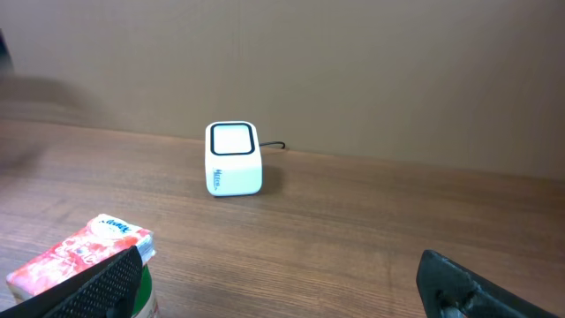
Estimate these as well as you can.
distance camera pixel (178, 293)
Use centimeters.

29.7 centimeters.

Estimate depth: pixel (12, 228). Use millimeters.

379 millimeters.

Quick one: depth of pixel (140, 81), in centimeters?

64.8 centimeters.

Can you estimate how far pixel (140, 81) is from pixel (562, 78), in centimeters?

81.3 centimeters.

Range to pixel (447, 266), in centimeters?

8.0 centimeters.

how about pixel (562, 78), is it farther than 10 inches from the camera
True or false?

True.

